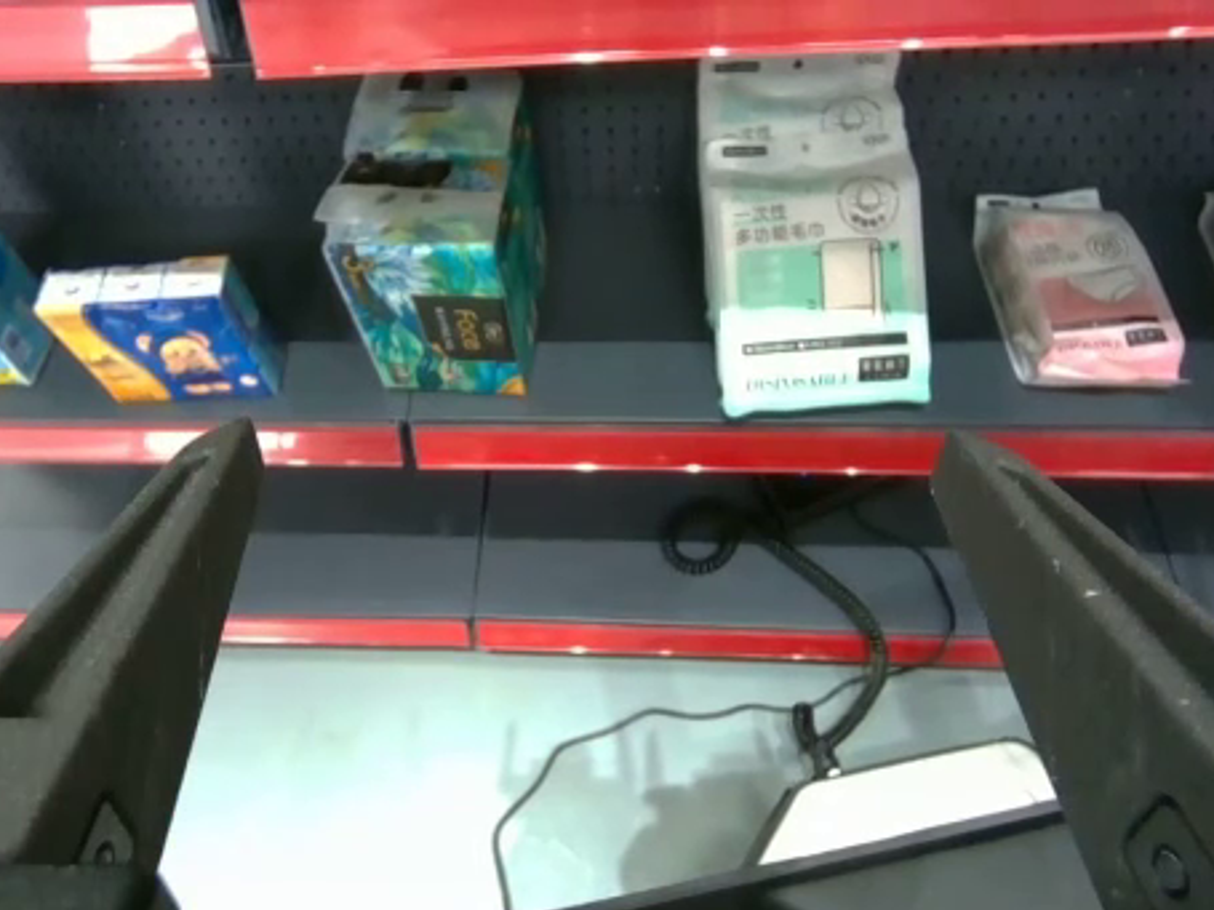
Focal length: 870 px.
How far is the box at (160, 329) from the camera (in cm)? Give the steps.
Actual size ≈ 16.2 cm
Opposite edges: (58, 335), (261, 325)
Size in the image = √((261 − 58)² + (335 − 325)²) = 203 px
Distance = focal length × actual size ÷ size in the image = 870 × 16.2 ÷ 203 = 69.4 cm
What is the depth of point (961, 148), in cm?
83.2
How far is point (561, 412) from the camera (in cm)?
76.0
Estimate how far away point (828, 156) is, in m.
0.735
